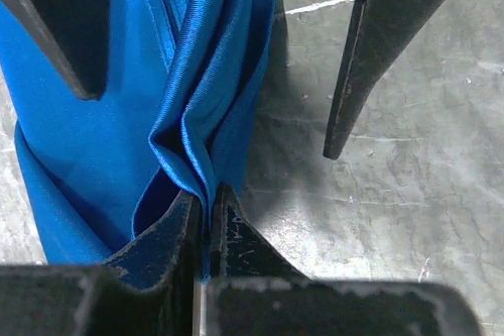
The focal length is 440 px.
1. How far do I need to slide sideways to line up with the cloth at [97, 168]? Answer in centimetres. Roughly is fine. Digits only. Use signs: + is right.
-5
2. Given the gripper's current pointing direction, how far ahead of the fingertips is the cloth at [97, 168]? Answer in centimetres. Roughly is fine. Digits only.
3
